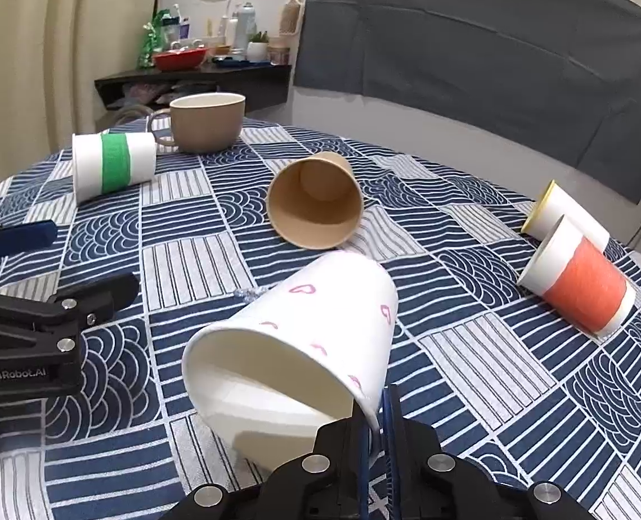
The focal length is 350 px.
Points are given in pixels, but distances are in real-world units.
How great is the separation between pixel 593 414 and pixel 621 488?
57 mm

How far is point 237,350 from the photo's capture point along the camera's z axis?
0.126 meters

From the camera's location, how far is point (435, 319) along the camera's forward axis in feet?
0.710

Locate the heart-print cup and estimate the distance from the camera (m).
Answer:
(301, 341), 0.093 m

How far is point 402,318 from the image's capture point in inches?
8.47

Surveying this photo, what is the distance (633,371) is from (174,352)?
341 millimetres

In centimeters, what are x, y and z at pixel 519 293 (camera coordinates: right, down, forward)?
(16.6, 2.4, 25.5)

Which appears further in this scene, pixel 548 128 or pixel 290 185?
pixel 548 128

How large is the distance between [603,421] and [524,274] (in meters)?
0.128

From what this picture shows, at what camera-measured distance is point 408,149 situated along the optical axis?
0.992 m

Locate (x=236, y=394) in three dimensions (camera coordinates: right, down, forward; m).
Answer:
(-0.035, 0.054, 0.131)

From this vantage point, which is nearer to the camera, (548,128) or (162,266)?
(162,266)

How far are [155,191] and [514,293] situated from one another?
1.155 feet

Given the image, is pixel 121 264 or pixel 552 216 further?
pixel 552 216

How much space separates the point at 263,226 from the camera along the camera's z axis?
0.282 meters

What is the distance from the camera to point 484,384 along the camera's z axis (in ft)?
0.575

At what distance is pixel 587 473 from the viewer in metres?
0.122

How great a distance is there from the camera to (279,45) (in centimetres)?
95.9
